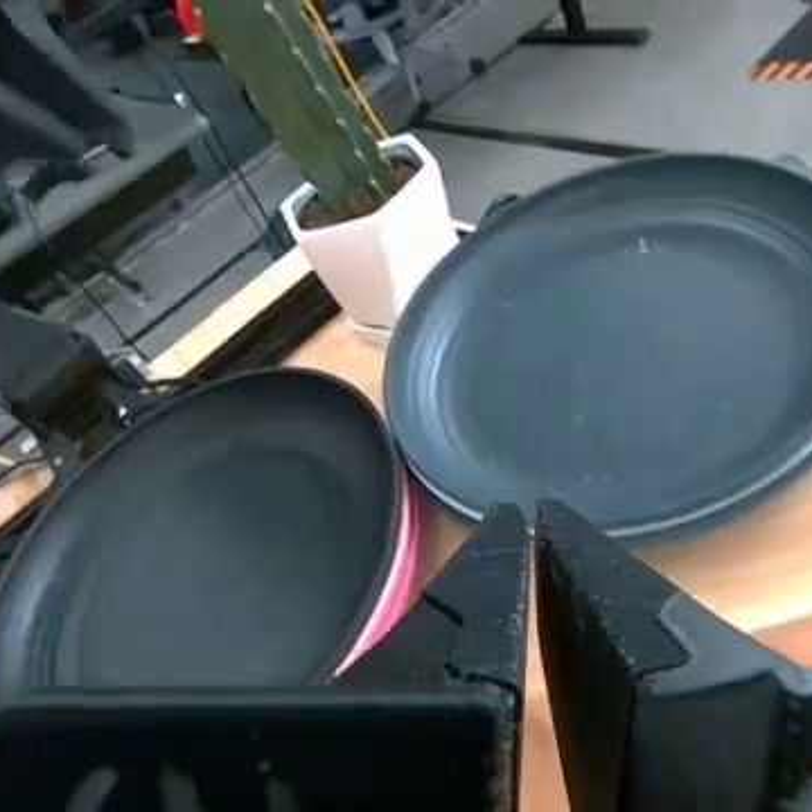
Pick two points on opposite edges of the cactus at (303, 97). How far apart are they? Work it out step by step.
Actual size ≈ 6.5 cm
Opposite edges: (261, 118), (338, 80)
Size in the image = √((338 - 261)² + (118 - 80)²) = 86 px
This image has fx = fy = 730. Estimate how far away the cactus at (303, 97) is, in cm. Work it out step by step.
Distance = focal length × actual size / size in the image = 730 × 6.5 / 86 = 55.2 cm
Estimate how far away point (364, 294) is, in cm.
63.1
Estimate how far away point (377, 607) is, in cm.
25.3
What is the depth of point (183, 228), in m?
3.66
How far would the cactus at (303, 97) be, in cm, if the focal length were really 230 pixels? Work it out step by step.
Distance = focal length × actual size / size in the image = 230 × 6.5 / 86 = 17.4 cm
